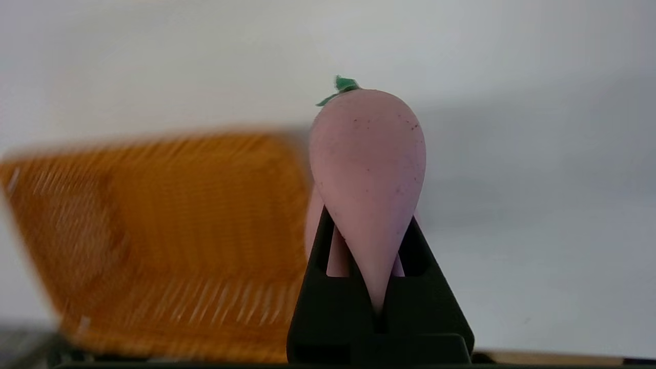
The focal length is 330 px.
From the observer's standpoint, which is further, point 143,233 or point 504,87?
point 143,233

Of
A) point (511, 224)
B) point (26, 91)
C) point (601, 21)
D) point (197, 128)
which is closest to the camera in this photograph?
point (601, 21)

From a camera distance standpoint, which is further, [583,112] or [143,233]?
[143,233]

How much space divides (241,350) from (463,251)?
212 millimetres

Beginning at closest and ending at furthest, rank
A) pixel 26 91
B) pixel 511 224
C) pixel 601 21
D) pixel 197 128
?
1. pixel 601 21
2. pixel 511 224
3. pixel 197 128
4. pixel 26 91

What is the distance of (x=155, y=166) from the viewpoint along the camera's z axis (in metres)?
0.34

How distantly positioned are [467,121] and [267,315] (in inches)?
9.56

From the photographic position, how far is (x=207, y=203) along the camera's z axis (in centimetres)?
33.8

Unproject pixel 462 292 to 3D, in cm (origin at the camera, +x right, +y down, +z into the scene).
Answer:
(12.6, 10.0, 31.1)

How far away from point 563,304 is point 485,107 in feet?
0.62

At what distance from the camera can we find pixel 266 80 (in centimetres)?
30.2

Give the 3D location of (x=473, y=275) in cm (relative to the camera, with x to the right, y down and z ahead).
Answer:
(13.3, 8.2, 30.4)

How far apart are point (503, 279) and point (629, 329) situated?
0.356 ft

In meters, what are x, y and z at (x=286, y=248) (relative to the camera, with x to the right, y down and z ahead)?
(-0.042, 0.062, 0.332)

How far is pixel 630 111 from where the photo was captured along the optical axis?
24.3 centimetres

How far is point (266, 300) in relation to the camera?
0.32 metres

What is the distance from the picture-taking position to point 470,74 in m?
0.26

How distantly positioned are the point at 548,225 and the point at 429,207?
0.10 meters

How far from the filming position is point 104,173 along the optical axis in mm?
336

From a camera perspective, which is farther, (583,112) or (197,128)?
(197,128)

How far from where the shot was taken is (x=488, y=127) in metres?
0.27

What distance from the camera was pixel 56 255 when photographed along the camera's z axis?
306 mm

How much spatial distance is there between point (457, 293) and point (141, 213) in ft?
1.09
